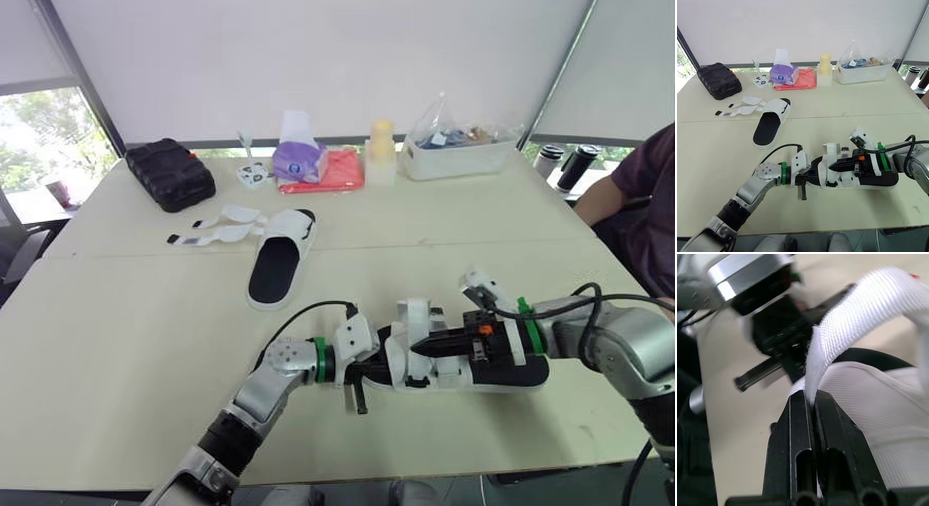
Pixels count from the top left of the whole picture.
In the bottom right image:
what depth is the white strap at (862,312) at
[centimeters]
It's roughly 6.5 centimeters from the lens.
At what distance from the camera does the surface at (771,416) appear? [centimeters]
Its depth is about 21.1 centimeters.
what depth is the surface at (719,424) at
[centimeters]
Close to 22.9 centimeters.
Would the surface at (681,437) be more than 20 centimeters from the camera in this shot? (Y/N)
Y
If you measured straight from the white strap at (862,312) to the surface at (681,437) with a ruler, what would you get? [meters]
They're about 0.334 meters apart.
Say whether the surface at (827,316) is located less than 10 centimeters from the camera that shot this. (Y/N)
Y
